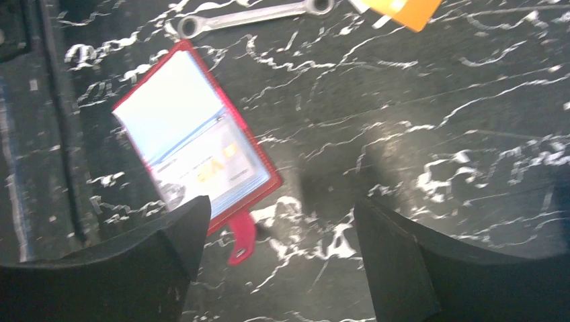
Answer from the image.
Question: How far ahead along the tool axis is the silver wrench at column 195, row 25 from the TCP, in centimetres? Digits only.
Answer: 18.9

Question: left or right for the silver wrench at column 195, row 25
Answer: left

